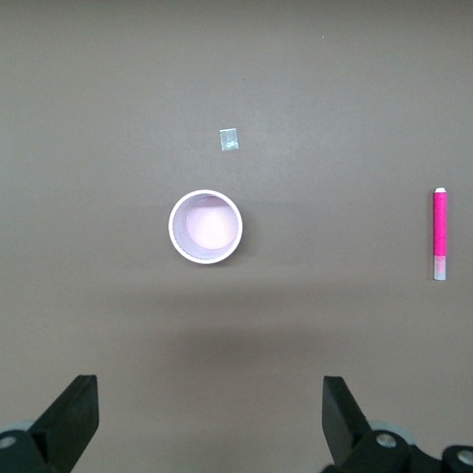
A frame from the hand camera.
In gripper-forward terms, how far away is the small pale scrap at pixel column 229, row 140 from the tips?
38.2 cm.

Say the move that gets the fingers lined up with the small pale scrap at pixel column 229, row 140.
Right by 0.1 cm, up by 16.9 cm.

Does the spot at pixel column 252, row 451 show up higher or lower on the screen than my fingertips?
Lower.

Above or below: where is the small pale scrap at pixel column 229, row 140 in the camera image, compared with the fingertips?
Above.

